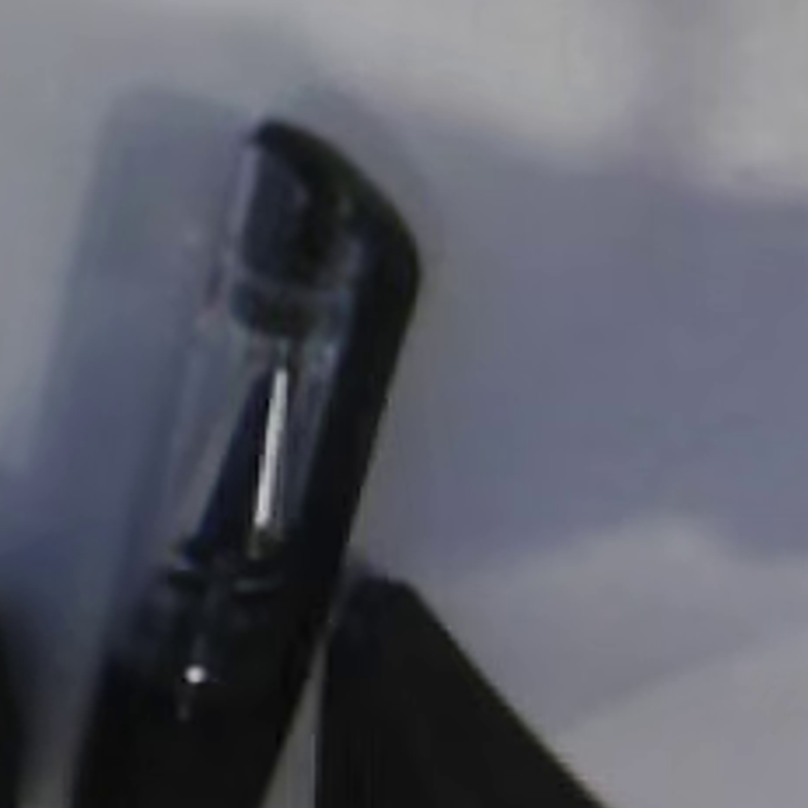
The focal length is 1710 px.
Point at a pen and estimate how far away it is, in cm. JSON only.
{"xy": [316, 274], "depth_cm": 10.4}
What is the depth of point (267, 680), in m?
0.112
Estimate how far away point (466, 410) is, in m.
0.108
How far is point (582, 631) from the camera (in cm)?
11.3
